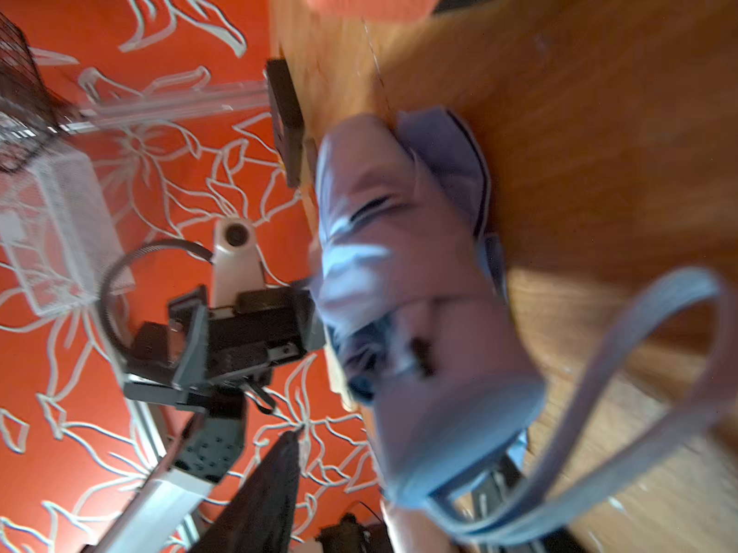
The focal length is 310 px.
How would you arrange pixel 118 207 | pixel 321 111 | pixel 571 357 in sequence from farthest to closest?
1. pixel 118 207
2. pixel 321 111
3. pixel 571 357

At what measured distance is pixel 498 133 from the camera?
0.094 meters

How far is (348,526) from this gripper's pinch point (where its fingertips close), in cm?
52.5

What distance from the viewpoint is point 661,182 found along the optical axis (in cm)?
5.7

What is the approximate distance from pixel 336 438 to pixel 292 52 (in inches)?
29.48

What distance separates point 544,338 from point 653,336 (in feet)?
0.112

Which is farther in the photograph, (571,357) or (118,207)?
(118,207)

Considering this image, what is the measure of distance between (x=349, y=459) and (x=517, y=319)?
812 mm

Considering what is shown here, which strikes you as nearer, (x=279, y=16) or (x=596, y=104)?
(x=596, y=104)

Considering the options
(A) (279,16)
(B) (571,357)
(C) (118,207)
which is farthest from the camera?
(C) (118,207)

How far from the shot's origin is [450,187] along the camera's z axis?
0.367 feet

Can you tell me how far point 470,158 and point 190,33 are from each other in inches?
22.52

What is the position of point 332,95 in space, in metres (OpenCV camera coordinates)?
(-0.029, -0.137, 0.252)

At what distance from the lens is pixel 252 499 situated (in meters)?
0.069

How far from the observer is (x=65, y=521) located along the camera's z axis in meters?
0.655

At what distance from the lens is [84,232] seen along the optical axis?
59.3 centimetres

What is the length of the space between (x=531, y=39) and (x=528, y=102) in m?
0.014

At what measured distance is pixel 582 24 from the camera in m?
0.063

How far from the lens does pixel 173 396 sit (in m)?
0.339

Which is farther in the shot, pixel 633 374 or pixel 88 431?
pixel 88 431

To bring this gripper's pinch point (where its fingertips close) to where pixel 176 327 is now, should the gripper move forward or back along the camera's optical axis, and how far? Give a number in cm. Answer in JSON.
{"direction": "forward", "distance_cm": 16.0}

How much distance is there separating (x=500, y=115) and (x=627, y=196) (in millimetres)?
43

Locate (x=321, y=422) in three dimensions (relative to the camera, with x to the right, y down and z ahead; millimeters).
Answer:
(-113, 333, 774)

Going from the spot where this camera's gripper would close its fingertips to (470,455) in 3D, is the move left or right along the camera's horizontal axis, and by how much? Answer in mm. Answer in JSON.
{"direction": "right", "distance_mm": 17}

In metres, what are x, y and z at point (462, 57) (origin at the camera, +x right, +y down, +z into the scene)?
(0.031, -0.068, 0.099)

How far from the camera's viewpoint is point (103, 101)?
592 mm

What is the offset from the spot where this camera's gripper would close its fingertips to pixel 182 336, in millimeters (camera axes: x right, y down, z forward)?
(-153, -4, 160)
